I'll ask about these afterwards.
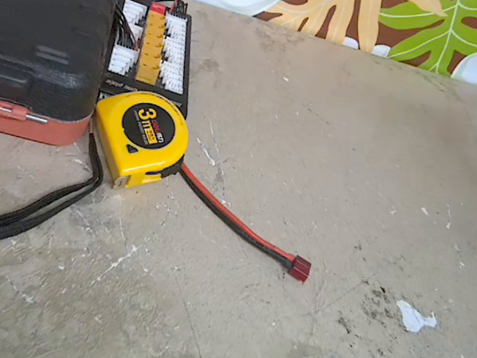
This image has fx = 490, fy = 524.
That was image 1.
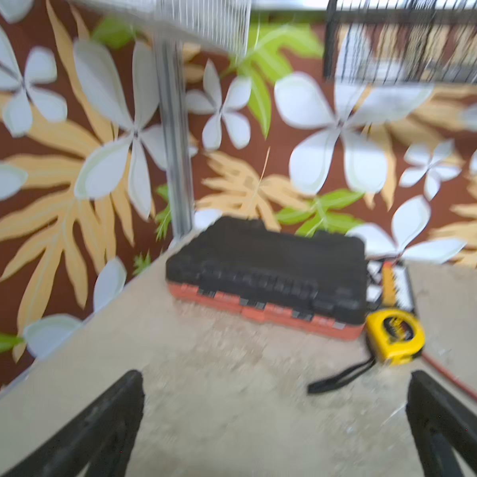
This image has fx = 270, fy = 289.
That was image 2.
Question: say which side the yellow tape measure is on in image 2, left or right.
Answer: right

